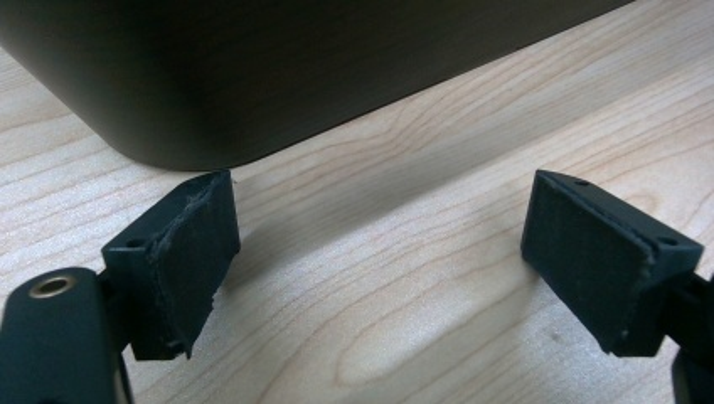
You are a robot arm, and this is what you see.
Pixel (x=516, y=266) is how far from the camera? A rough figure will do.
100 mm
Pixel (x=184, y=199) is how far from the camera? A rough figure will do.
73 mm
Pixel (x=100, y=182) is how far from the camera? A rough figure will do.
110 mm
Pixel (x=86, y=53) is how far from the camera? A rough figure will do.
71 mm
